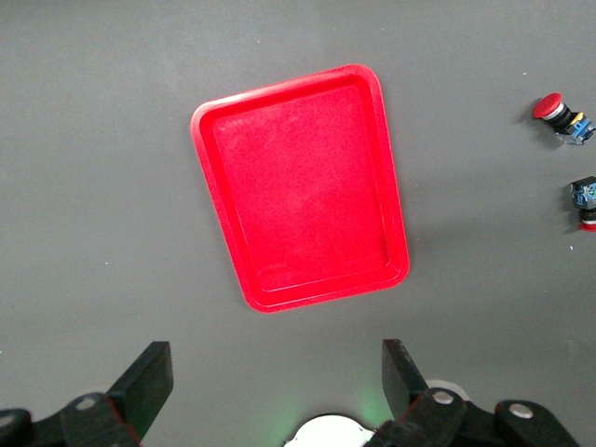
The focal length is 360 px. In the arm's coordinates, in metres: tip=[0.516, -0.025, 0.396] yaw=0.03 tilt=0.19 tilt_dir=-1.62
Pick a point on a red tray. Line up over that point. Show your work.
Red tray: pixel (304, 186)
Going straight down, the gripper lands at: (297, 195)
Offset right in the image ≈ 0.009 m
Offset up in the image ≈ 0.013 m
Image right, in the arm's axes = (cos(yaw), sin(yaw)) = (cos(0.03), sin(0.03)) = (1.000, 0.030)
Image up, in the arm's axes = (-sin(yaw), cos(yaw)) = (-0.030, 1.000)
Move = offset right × image right + offset up × image up = 0.009 × (1.000, 0.030) + 0.013 × (-0.030, 1.000) = (0.009, 0.013) m
New position = tip + move = (0.516, -0.025) + (0.009, 0.013) = (0.525, -0.012) m
Distance to move = √(0.009² + 0.013²) = 0.016 m
Lined up already (within 0.02 m)? 0.016 < 0.02, so yes
